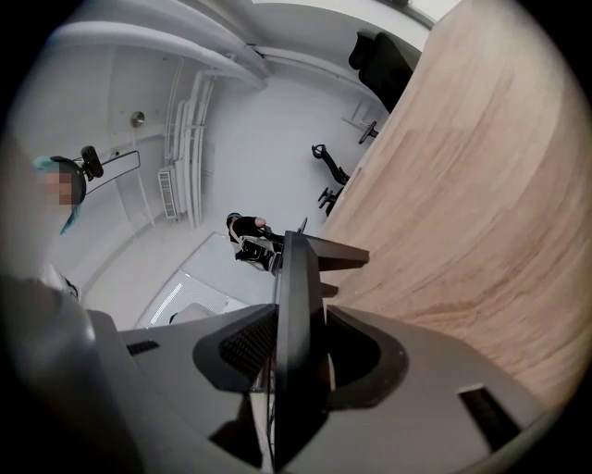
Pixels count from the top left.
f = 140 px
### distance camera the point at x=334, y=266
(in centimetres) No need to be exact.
Maybe 17 cm.

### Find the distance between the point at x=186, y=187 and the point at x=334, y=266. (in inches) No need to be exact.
The distance is about 109 in.

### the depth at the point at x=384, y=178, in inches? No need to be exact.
Estimated at 9 in.

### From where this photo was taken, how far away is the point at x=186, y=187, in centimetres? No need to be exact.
It's roughly 193 cm from the lens.

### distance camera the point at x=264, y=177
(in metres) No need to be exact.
About 2.13 m from the camera.

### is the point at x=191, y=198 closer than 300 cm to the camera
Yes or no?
Yes.

